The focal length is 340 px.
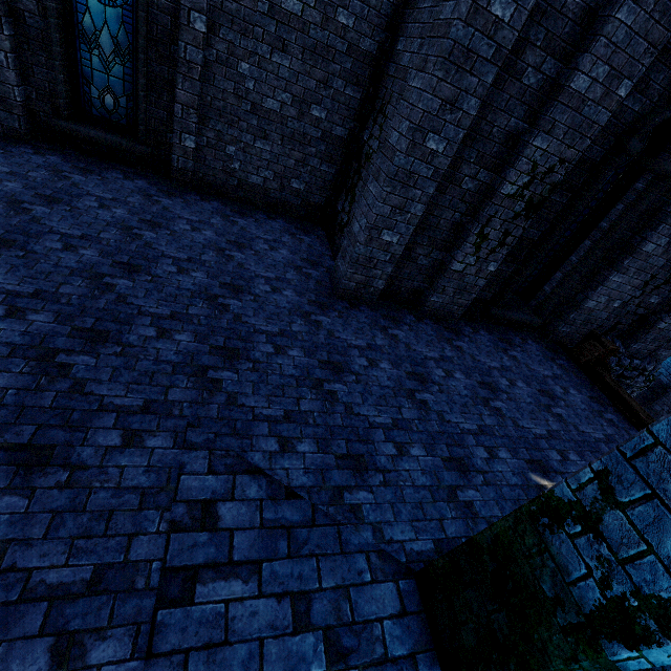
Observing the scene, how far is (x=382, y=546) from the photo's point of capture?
3275 millimetres

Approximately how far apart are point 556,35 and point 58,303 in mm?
7224

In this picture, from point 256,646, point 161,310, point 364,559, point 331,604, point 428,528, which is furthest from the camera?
point 161,310

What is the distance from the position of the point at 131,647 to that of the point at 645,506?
125 inches

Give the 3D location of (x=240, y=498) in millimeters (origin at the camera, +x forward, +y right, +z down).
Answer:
(3164, -895, 1538)

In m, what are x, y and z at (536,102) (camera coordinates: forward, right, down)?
(4.95, 2.96, -3.44)

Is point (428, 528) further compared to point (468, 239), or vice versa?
point (468, 239)

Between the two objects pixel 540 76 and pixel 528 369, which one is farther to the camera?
pixel 528 369

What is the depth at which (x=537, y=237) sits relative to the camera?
21.6ft

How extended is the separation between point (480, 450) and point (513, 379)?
2385 millimetres

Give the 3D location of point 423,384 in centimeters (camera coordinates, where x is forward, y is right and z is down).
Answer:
(539, 141, 78)

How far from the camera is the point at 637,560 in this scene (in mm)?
1680

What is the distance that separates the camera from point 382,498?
3654mm

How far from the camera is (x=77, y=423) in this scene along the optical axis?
123 inches

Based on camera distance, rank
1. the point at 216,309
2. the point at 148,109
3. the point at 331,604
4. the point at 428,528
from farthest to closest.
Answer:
the point at 148,109, the point at 216,309, the point at 428,528, the point at 331,604

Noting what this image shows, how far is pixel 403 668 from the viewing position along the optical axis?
8.74 ft

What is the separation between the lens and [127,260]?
5.07 metres

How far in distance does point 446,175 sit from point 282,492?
5212 mm

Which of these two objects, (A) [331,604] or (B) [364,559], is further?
(B) [364,559]

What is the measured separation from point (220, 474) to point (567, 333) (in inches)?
342

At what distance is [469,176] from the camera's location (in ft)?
18.1

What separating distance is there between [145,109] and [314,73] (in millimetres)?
3446

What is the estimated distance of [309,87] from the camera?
6.81m
